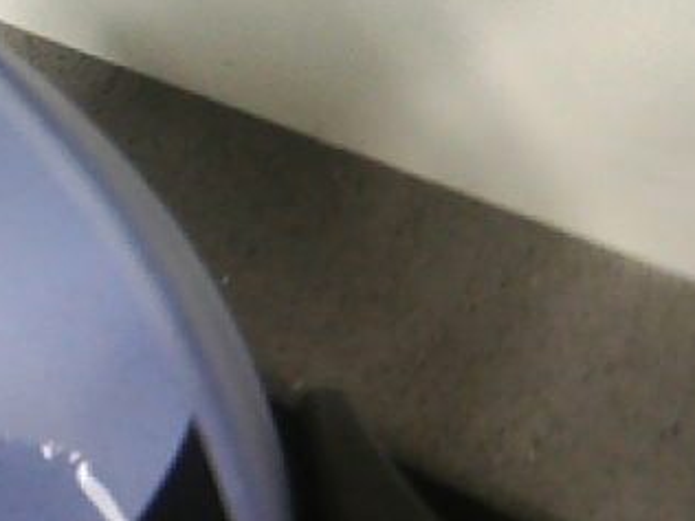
### how far away is the spot at (438,242) from the camera in this shot
Tell me briefly.
401 mm or so.

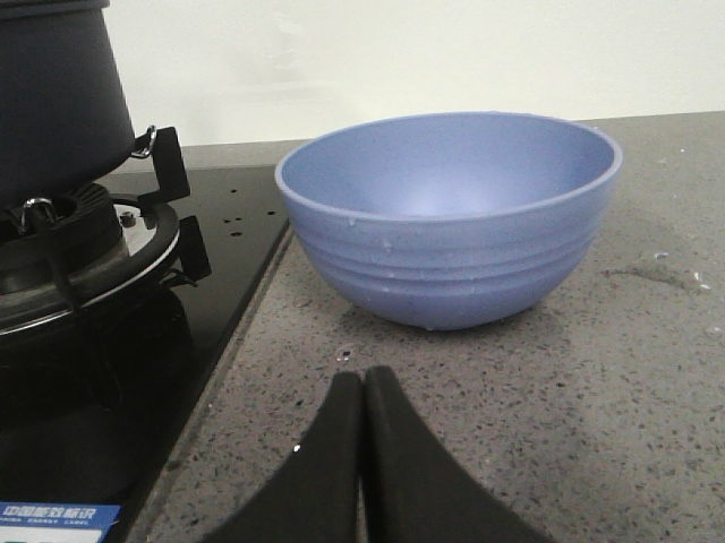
### how far away is the spot at (349,148) from the camera in this shot
Tell me briefly.
311 mm or so.

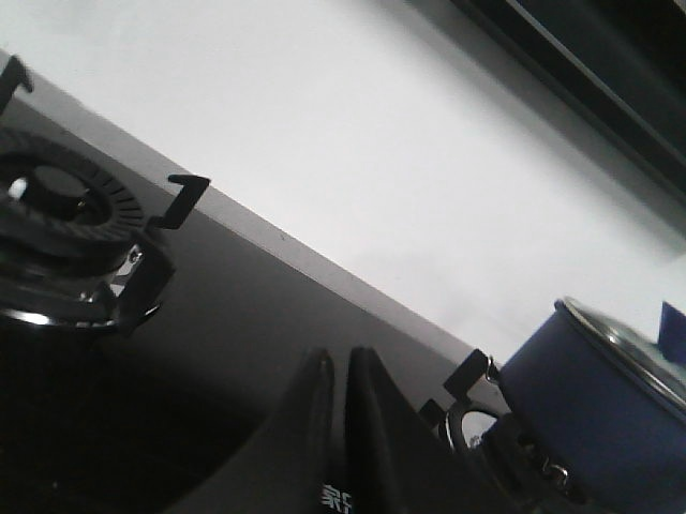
### how far away is the spot at (617,375) from the camera in this shot
Tell me briefly.
344 mm or so.

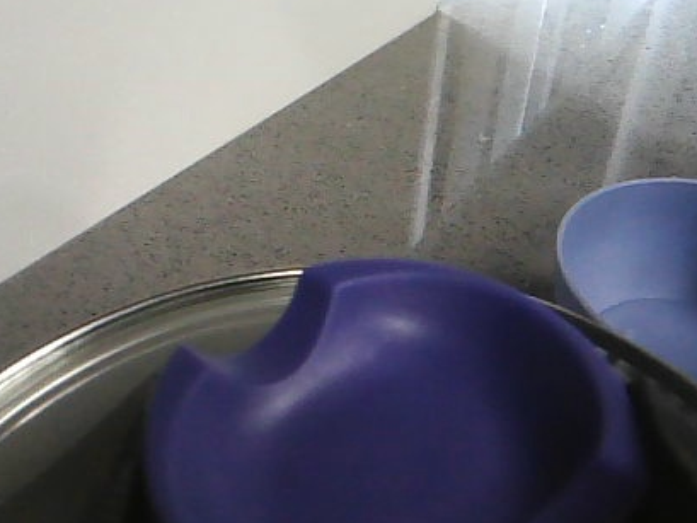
### how far away is the spot at (573,435) from the camera in this shot
Tell me briefly.
108 mm or so.

